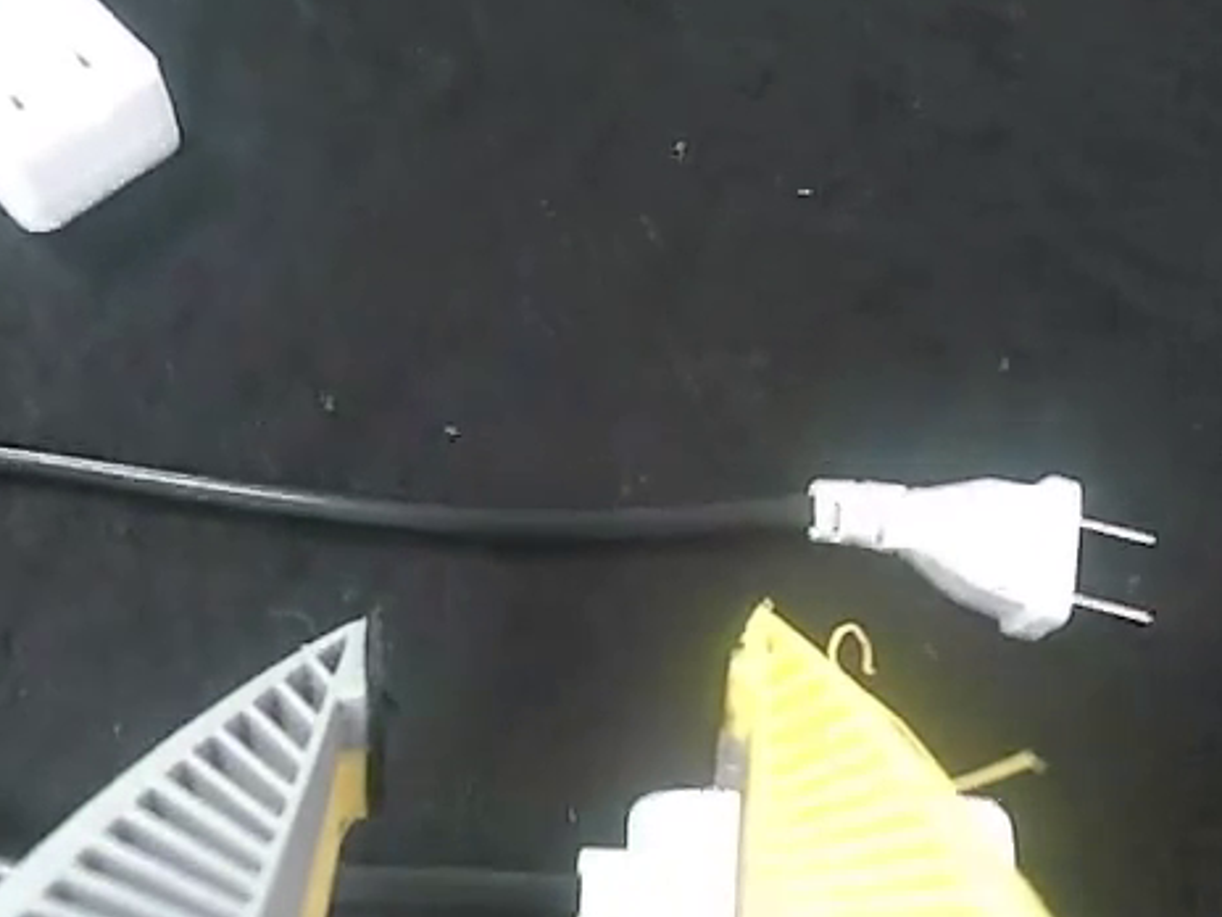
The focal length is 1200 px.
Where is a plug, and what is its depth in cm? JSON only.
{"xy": [994, 544], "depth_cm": 18.1}
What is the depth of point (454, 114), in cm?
21.2
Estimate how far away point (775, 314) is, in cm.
20.3
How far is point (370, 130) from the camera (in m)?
0.210
